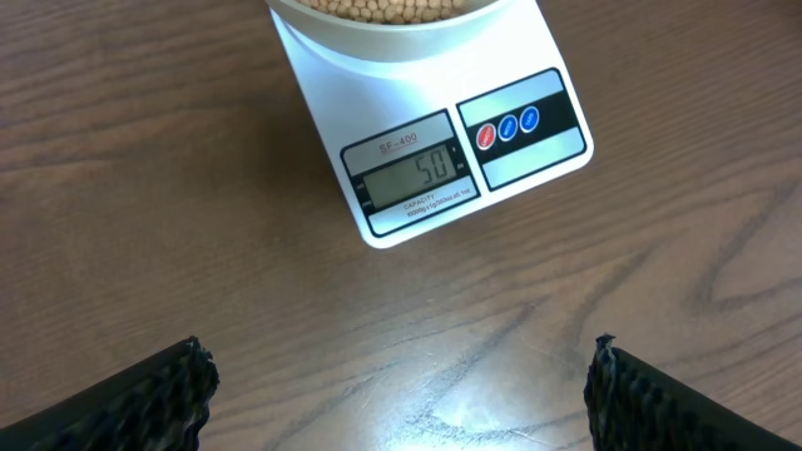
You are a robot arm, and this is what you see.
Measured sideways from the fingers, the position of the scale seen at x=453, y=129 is 3 cm right.
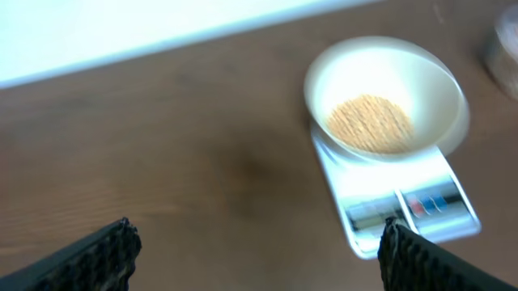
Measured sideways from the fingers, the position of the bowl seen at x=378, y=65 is 16 cm right.
